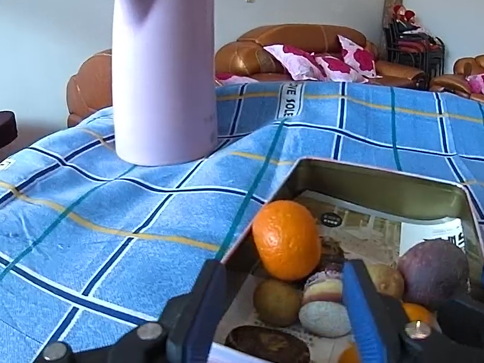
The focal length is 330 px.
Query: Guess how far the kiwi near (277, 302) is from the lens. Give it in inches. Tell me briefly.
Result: The z-distance from the camera to the kiwi near (277, 302) is 6.9in.
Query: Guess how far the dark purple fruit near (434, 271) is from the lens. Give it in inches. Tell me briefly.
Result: The z-distance from the camera to the dark purple fruit near (434, 271) is 6.7in.
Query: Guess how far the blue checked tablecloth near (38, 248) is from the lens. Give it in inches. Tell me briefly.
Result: The z-distance from the camera to the blue checked tablecloth near (38, 248) is 8.4in.
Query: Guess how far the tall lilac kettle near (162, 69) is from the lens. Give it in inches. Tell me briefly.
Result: The z-distance from the camera to the tall lilac kettle near (162, 69) is 12.8in.
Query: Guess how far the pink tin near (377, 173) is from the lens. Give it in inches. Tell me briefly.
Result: The z-distance from the camera to the pink tin near (377, 173) is 10.8in.
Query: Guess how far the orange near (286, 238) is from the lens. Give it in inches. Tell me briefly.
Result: The z-distance from the camera to the orange near (286, 238) is 7.0in.
